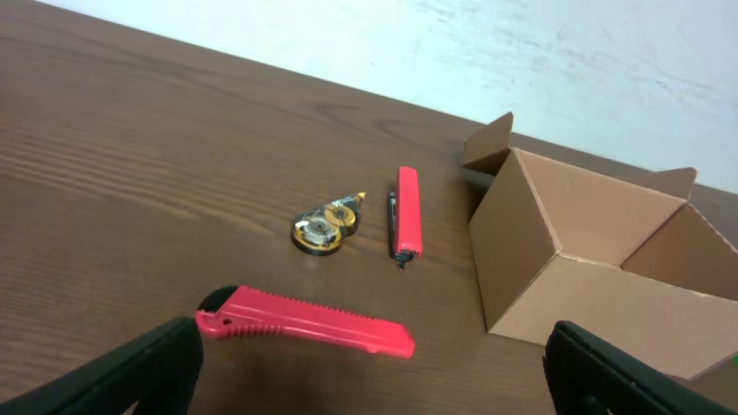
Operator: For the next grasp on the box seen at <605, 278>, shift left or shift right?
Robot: Right
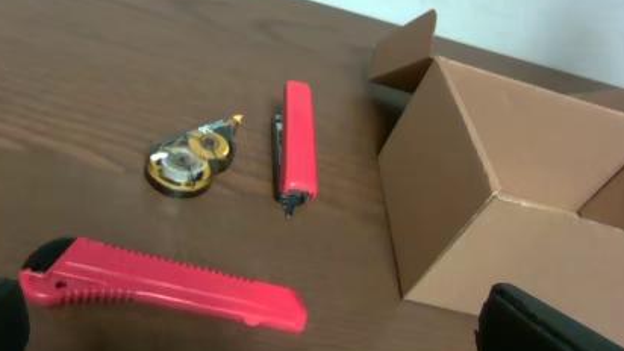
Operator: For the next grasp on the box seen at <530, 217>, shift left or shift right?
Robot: Right
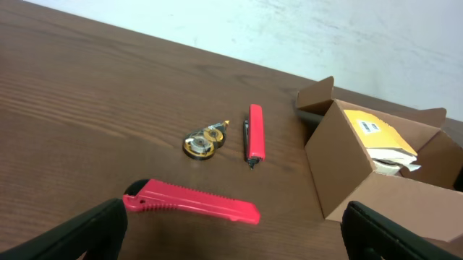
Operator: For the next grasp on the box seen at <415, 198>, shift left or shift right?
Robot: Right
